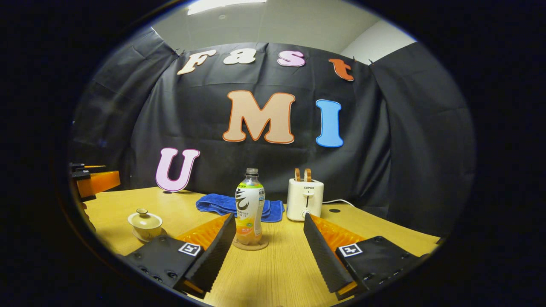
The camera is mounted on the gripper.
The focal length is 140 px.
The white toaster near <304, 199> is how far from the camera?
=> 46.0 cm
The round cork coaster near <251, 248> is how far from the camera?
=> 25.8 cm
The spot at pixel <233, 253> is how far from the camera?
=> 23.1 cm
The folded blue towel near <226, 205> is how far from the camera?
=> 51.0 cm
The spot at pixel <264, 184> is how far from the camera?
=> 73.1 cm
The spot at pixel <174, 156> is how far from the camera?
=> 72.2 cm
